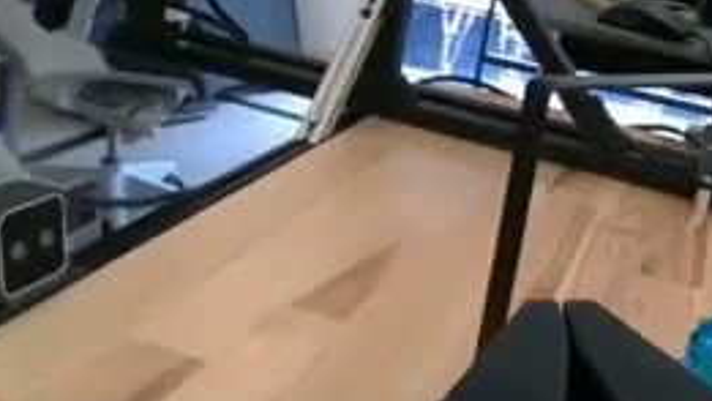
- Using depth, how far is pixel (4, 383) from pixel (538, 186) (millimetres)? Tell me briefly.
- approx 433 millimeters
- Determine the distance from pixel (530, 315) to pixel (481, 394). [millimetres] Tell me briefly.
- It's about 23 millimeters.
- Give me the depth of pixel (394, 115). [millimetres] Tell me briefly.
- That's 827 millimeters.
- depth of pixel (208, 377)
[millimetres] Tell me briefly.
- It's roughly 420 millimeters from the lens.
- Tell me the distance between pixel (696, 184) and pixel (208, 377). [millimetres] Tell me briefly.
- Estimated: 479 millimeters.
